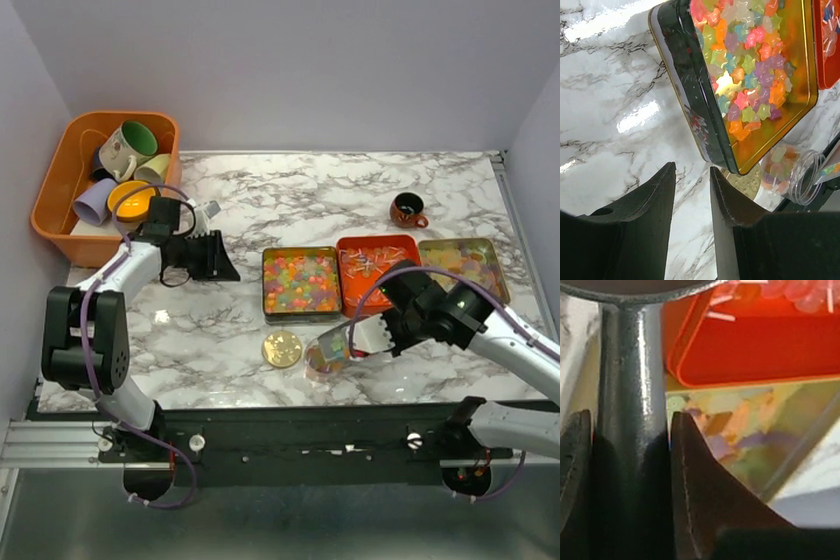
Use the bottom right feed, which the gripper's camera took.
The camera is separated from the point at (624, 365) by 0.117 meters.
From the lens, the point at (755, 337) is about 0.341 meters away.
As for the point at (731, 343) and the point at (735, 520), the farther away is the point at (731, 343).
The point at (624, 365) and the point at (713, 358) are 0.199 meters apart.
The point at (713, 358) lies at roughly 0.313 meters from the camera.
